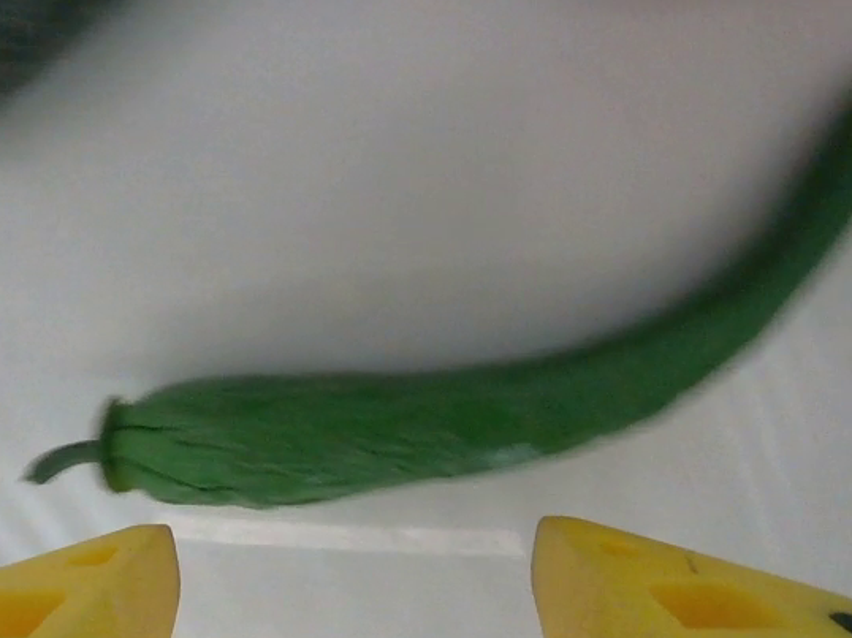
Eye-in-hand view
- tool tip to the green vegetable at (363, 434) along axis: 2.7 centimetres
